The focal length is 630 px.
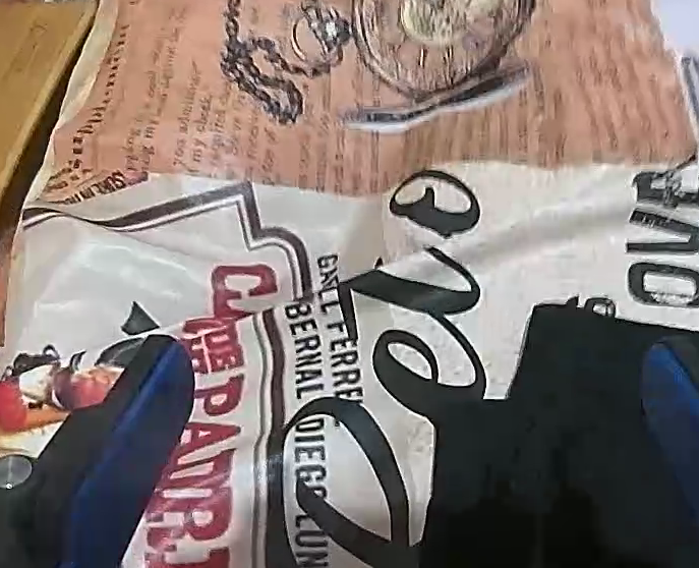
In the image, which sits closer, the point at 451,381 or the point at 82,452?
the point at 82,452

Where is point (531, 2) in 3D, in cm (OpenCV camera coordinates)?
(11.5, -17.8, 35.8)

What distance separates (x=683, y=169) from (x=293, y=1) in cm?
29.0

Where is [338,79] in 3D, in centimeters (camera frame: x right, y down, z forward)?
(-0.9, -13.4, 40.0)

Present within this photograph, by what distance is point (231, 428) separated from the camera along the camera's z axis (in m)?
0.281

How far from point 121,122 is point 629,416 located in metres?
0.336

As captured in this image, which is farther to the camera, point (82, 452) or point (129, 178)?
point (129, 178)

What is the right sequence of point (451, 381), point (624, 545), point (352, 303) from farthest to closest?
point (352, 303) > point (451, 381) > point (624, 545)

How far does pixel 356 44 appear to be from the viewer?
410 mm

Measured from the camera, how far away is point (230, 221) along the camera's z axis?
0.363 metres

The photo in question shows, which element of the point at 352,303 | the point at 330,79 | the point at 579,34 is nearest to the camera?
the point at 352,303

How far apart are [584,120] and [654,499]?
0.713 ft

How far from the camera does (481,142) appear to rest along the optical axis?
0.347 meters

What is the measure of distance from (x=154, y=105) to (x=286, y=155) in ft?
0.316

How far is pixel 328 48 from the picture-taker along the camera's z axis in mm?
408

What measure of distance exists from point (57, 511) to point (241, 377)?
0.230 metres

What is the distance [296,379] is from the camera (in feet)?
0.961

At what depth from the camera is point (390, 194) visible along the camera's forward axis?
14.34 inches

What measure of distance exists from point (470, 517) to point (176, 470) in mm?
129

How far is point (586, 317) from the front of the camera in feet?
0.849

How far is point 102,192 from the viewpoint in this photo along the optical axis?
1.194 ft

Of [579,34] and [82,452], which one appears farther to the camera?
[579,34]

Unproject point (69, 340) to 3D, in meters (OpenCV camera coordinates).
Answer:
(-0.150, 0.035, 0.312)
